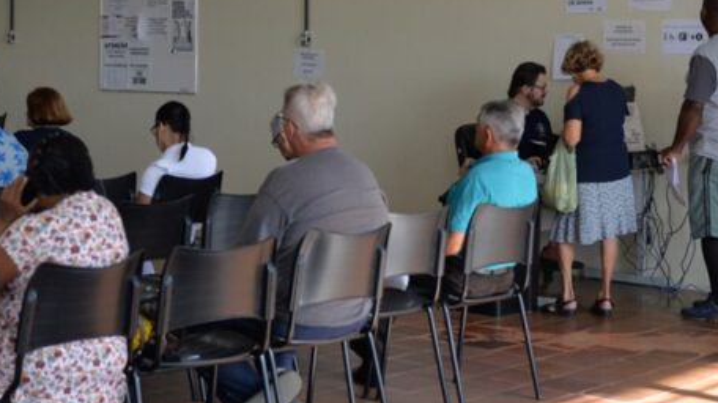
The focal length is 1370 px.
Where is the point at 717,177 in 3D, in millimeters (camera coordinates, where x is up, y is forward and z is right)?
(123, 6782, 1701)

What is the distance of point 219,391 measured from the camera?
4448mm

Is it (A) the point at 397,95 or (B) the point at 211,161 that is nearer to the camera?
(B) the point at 211,161

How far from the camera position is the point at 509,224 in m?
4.99

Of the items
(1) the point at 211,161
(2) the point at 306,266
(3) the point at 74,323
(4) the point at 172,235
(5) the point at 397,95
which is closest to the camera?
(3) the point at 74,323

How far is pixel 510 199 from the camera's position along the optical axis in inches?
215

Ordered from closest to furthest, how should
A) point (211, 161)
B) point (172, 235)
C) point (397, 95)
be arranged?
1. point (172, 235)
2. point (211, 161)
3. point (397, 95)

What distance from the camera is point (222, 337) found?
4153 mm

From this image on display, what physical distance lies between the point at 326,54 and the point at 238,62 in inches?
31.2

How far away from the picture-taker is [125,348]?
365cm

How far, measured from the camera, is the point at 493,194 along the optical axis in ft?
17.8

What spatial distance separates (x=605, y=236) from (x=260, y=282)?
3369 mm

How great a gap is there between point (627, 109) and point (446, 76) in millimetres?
1314

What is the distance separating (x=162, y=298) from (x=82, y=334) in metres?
0.28

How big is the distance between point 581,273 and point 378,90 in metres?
1.70

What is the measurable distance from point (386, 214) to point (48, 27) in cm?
656

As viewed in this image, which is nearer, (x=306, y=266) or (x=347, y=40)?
(x=306, y=266)

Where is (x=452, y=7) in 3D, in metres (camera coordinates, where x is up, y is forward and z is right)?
(1.15, 8.19, 0.55)

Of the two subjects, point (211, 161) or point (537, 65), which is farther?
point (537, 65)

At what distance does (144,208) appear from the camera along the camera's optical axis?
15.7 feet

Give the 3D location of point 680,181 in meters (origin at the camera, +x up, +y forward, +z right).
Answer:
(0.11, 7.46, 1.69)

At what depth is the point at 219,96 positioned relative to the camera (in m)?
9.42

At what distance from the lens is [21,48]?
34.8 ft
